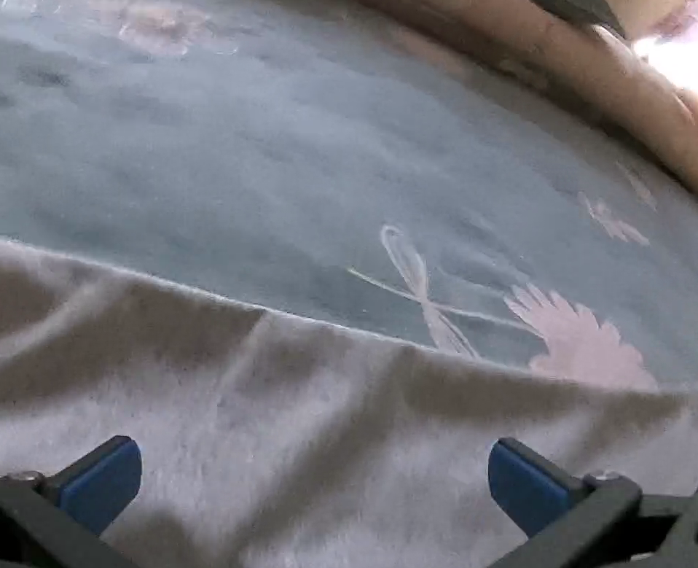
1. What's the distance to the spot at pixel 340,458 from the camera position?
19.5 centimeters
2. Give me the range from the camera to the spot at pixel 218,397.
19.0 centimeters
3. Distance to the spot at pixel 677,87 exceeds distance to the spot at pixel 21,303 by how much?
117.2 centimeters
